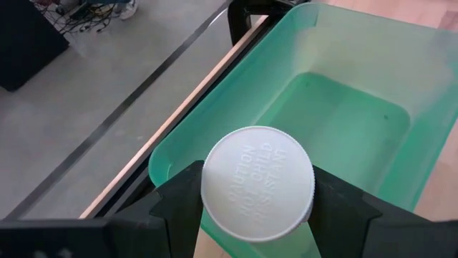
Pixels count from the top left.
**Which way must the camera pan, left or right, for the teal bin at (344, 79) to arrive at the middle of the frame?**
right

**To spot the teal bin at (344, 79) near the end of an edge-to-edge sweep of the photo, should the sweep begin at the left or right edge?**
left

